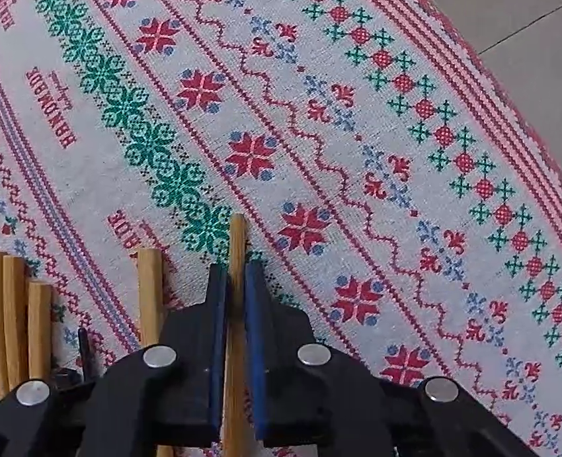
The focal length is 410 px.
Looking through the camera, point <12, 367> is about 4.7 in away.
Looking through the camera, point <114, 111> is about 5.1 in away.
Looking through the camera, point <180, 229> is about 5.0 in away.
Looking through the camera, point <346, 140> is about 5.0 in away.
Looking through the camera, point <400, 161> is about 5.0 in away.
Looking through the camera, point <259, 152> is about 5.1 in away.
